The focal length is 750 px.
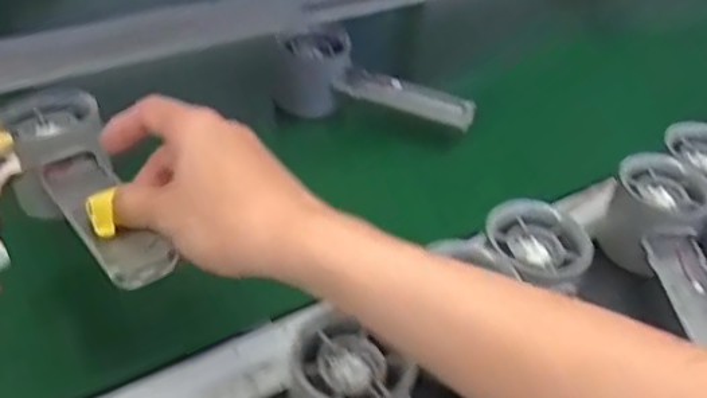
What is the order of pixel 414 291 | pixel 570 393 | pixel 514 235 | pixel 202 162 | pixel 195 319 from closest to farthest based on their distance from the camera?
1. pixel 570 393
2. pixel 414 291
3. pixel 202 162
4. pixel 514 235
5. pixel 195 319

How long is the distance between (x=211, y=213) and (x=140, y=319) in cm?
23.6

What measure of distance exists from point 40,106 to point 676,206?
0.38m

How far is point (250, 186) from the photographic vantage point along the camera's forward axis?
12.66 inches

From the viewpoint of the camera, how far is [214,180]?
32.8cm

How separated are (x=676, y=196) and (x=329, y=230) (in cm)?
26.6

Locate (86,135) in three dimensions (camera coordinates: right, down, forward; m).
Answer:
(-0.149, -0.036, 0.418)

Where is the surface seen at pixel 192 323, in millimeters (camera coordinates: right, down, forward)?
(-115, 89, 536)

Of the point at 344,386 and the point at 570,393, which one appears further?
the point at 344,386

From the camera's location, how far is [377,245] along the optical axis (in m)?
0.29

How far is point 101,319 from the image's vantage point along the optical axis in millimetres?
525

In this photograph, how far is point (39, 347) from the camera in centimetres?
51.1

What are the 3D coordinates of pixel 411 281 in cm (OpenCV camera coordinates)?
(2.2, 3.1, 27.8)

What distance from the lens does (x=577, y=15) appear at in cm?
156.5

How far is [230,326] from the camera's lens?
0.54m

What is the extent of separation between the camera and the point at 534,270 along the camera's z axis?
402mm

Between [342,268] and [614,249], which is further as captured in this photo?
[614,249]

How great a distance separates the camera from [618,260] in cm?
47.1

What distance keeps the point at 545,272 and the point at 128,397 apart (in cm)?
22.5

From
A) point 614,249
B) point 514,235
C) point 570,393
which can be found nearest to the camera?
point 570,393

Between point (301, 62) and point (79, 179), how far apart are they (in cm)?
21.1

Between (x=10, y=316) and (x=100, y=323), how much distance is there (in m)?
0.06

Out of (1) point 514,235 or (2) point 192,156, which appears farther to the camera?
(1) point 514,235
